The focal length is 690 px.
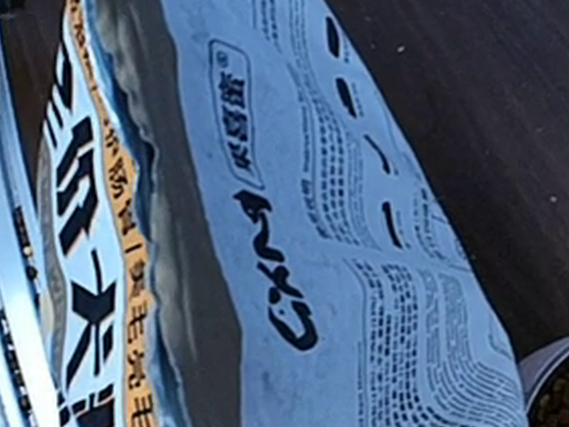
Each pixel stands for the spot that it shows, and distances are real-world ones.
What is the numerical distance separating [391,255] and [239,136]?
7.2 centimetres

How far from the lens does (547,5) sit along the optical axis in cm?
50.9

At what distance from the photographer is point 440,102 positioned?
47.3cm

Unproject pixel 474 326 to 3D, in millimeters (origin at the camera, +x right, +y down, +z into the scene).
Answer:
(71, 44, 253)

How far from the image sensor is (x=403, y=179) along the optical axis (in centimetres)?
25.9

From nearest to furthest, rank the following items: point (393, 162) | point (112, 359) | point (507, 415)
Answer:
point (112, 359), point (507, 415), point (393, 162)

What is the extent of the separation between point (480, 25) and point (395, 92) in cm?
9.6

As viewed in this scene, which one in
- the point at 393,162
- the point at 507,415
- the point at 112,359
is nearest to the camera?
the point at 112,359

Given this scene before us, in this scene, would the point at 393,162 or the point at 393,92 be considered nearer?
the point at 393,162

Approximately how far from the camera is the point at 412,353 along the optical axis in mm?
208

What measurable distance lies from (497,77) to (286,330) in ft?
1.260

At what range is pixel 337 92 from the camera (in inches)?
9.89

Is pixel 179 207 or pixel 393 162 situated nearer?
pixel 179 207

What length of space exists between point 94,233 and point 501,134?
0.330 meters

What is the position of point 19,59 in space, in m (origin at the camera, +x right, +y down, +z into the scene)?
(-0.219, -0.120, 0.525)

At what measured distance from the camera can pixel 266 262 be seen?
0.520 feet

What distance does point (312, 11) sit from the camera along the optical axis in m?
0.256

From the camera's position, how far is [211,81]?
17.1cm

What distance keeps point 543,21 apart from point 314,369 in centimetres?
43.9

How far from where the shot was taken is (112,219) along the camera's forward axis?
0.197 meters

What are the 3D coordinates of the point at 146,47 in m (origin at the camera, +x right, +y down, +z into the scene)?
(-0.030, -0.036, 0.145)

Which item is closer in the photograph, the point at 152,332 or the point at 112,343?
the point at 152,332

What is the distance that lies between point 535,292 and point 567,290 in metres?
0.021
